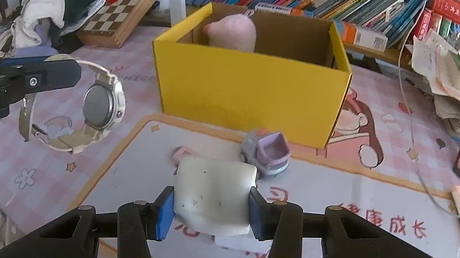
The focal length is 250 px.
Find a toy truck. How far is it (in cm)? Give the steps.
Pixel: (266, 156)
Endpoints: (263, 176), (267, 132)
Size in pixels = √((267 − 263)² + (176 − 132)²) = 44 px
Real size ≈ 4.9 cm
Distance from the camera = focal length × real size / size in pixels = 250 × 4.9 / 44 = 27.8 cm
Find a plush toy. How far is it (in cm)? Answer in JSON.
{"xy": [232, 33], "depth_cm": 37.6}
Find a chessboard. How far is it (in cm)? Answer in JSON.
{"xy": [123, 10], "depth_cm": 55.5}
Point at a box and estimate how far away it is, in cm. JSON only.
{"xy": [251, 97], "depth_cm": 29.4}
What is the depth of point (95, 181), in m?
0.279
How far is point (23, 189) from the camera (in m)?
0.262
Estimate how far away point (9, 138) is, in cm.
33.4
